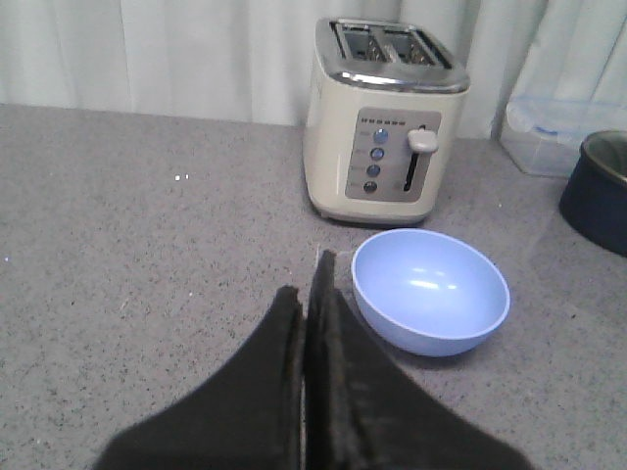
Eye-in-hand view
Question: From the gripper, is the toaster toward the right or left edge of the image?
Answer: Right

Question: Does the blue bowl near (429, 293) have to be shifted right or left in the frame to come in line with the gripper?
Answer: Left

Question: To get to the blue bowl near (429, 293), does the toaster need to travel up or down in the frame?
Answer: Down

